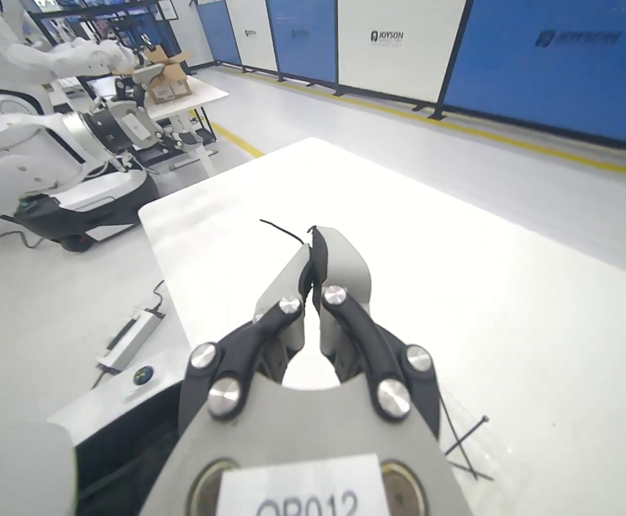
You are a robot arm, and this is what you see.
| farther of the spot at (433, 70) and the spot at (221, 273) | spot at (433, 70) |
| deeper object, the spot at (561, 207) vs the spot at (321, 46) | spot at (321, 46) |
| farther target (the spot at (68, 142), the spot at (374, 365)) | spot at (68, 142) |
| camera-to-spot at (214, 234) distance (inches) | 19.1 |
